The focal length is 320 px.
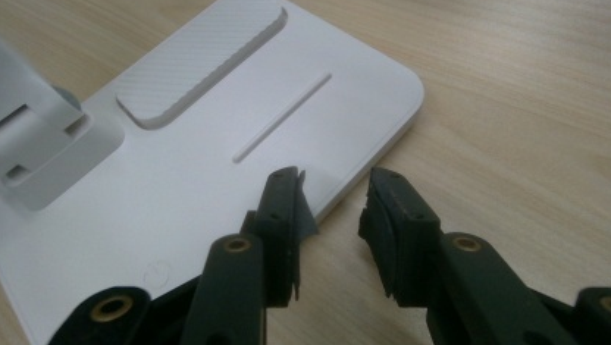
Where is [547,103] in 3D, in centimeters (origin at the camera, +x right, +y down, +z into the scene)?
(10.3, -3.0, 13.6)

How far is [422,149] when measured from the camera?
135 millimetres

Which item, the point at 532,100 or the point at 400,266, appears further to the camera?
the point at 532,100

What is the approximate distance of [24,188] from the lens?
0.120 m

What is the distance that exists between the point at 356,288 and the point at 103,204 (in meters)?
0.102

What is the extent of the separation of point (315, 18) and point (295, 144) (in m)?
0.071

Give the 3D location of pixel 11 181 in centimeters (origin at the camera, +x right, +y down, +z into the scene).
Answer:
(-11.0, 0.3, 11.8)

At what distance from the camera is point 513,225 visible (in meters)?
0.115

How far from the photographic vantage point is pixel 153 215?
120mm

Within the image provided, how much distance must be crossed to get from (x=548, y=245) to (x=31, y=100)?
0.188 metres

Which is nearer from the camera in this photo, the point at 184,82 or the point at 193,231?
the point at 193,231

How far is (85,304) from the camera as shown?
5.5 centimetres

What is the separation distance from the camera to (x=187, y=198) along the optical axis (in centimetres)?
12.2

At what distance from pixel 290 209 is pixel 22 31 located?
0.869 ft

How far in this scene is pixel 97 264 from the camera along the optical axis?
0.115 meters

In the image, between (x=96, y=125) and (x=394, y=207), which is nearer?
(x=394, y=207)

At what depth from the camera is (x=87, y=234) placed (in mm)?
121

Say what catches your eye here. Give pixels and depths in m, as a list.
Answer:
- table [508, 106]: 0.138 m
